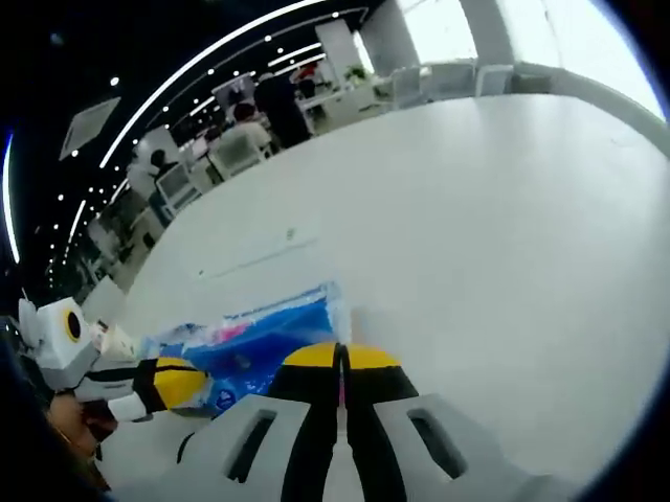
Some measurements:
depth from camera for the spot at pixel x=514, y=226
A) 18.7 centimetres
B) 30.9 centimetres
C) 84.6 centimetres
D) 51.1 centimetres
A
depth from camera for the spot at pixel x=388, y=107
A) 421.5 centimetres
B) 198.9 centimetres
B
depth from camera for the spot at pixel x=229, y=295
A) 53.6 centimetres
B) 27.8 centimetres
B
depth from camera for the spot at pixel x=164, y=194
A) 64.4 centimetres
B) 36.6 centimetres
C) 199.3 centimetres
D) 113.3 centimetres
C
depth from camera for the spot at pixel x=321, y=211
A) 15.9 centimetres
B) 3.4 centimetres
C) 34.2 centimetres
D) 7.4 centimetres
C
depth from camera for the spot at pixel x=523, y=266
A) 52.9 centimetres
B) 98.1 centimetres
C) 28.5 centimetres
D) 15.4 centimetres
D
